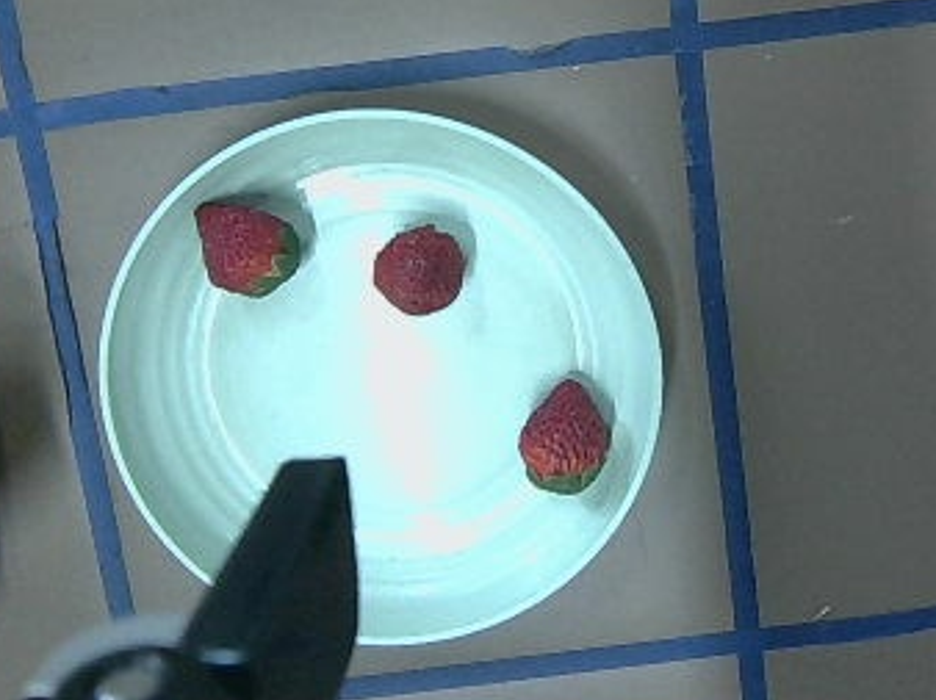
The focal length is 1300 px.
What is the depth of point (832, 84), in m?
0.467
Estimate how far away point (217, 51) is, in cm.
46.1
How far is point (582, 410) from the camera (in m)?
0.464
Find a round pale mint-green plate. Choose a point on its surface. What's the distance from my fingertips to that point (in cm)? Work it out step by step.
Where the fingertips would meet: pixel (741, 482), depth ~ 15.9 cm
Round pale mint-green plate: pixel (228, 385), depth ~ 47.4 cm
Ahead = object depth - fingertip depth = 47.4 - 15.9 = 31.5 cm
Right of the fingertips ~ -16.5 cm
Down from the fingertips ~ 4.1 cm
Straight-line distance = sqrt(ahead**2 + right**2 + down**2) = sqrt(31.5**2 + (-16.5)**2 + 4.1**2) = 35.8 cm
